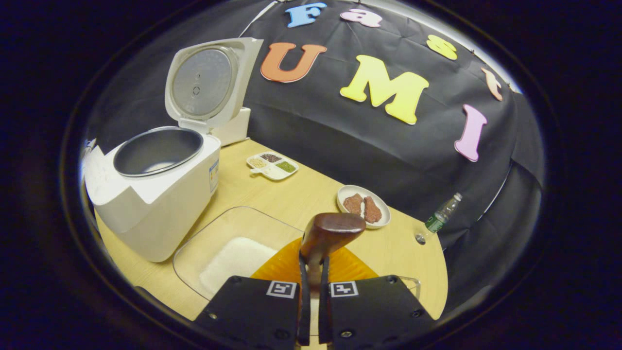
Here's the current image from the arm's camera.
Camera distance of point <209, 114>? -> 23.7 cm
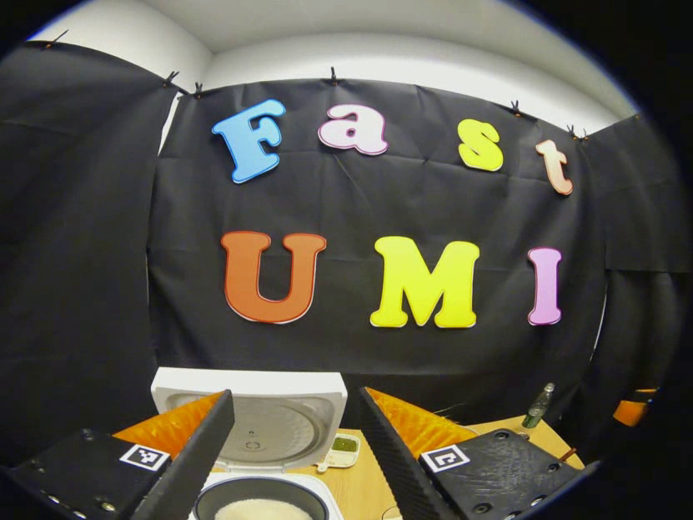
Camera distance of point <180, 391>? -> 20.2 cm
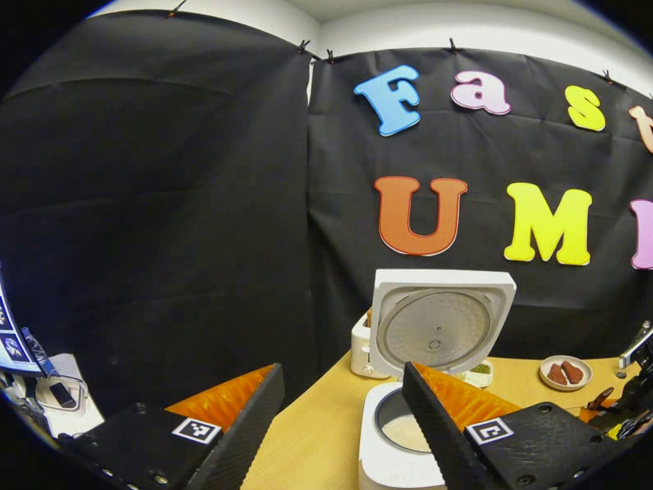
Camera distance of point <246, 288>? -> 79.3 cm
